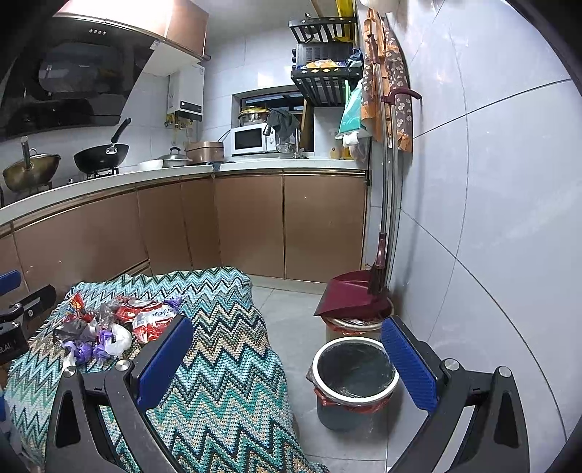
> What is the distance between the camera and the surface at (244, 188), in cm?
125.6 cm from the camera.
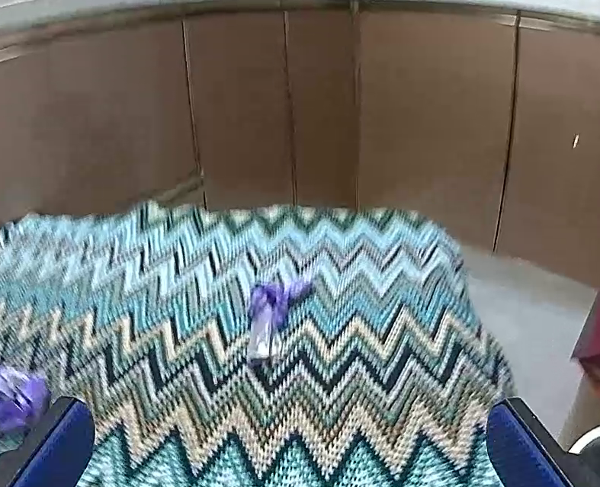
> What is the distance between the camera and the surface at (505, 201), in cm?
115.2 cm from the camera.
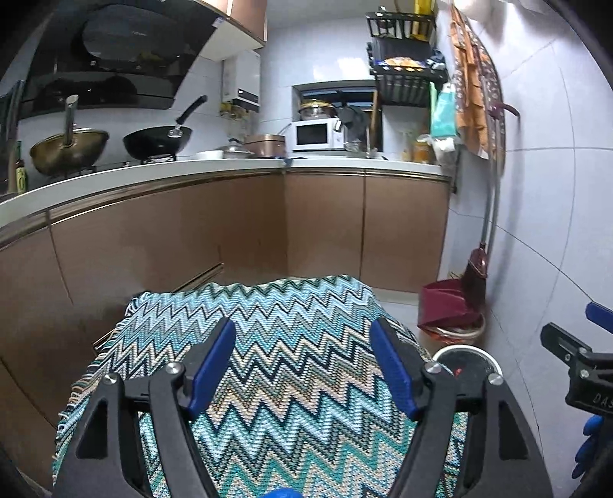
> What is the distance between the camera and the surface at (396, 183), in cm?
108.2 cm from the camera.
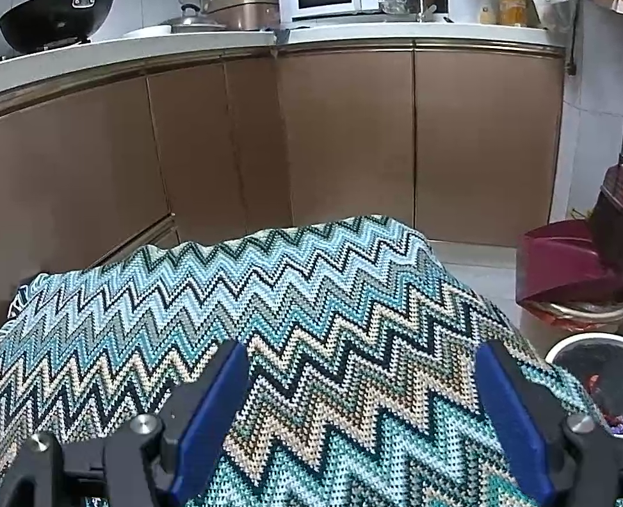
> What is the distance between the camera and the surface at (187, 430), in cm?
7.6 cm from the camera.
